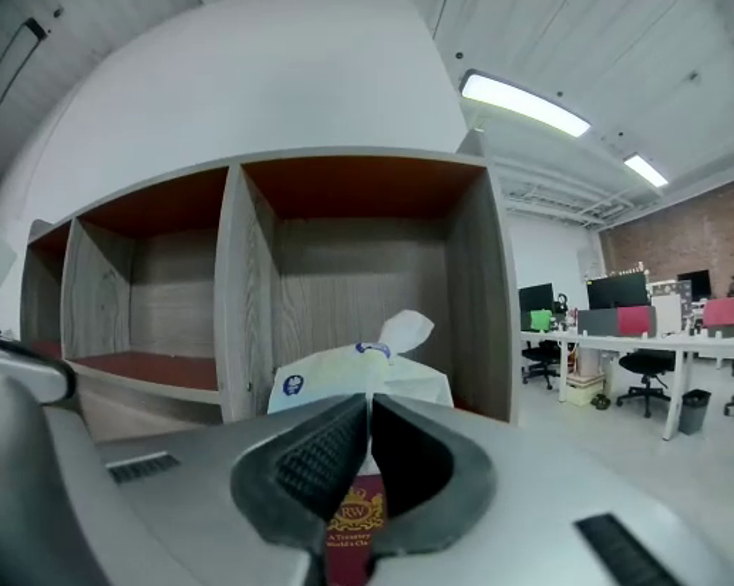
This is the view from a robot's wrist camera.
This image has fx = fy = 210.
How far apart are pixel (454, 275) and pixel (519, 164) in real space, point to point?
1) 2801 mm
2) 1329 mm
1

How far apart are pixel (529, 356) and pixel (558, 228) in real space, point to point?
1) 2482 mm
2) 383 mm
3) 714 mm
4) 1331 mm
1

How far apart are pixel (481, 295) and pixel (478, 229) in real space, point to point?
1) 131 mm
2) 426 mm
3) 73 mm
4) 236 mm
3

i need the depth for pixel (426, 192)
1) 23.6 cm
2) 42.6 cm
1

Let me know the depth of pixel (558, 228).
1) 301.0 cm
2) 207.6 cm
1

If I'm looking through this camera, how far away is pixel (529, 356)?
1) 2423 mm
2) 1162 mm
1

